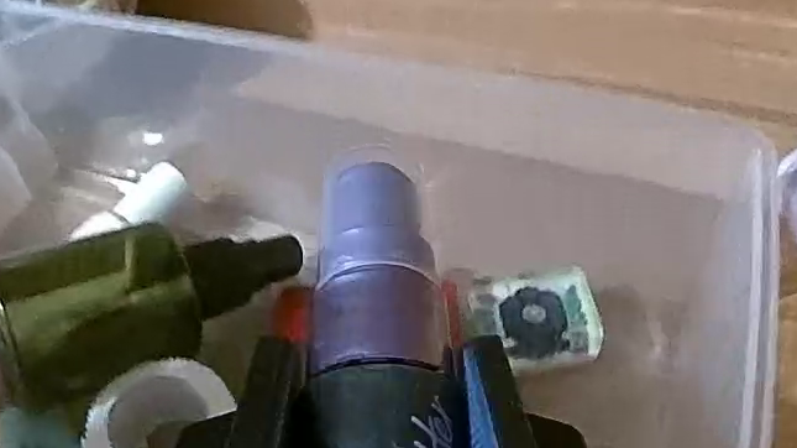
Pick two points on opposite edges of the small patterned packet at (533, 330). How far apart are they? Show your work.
Real size ≈ 2.7 cm
Endpoints: (527, 276), (539, 371)
Size in pixels = √((539 − 527)² + (371 − 276)²) = 96 px
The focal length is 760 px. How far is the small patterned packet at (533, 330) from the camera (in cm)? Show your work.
Distance from the camera = focal length × real size ÷ size in pixels = 760 × 2.7 ÷ 96 = 21.4 cm
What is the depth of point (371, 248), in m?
0.124
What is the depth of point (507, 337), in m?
0.200
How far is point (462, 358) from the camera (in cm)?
11.9
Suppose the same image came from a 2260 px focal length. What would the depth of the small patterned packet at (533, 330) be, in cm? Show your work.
Distance from the camera = focal length × real size ÷ size in pixels = 2260 × 2.7 ÷ 96 = 63.6 cm
